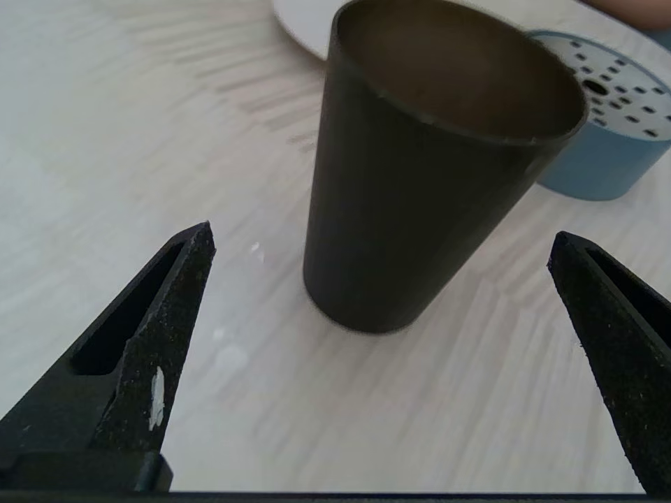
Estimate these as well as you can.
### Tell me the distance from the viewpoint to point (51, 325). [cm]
around 18.9 cm

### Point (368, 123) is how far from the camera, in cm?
around 13.0 cm

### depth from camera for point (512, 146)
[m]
around 0.121 m

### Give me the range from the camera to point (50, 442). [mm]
around 68 mm

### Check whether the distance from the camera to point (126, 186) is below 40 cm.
yes

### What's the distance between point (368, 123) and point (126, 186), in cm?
around 16.7 cm

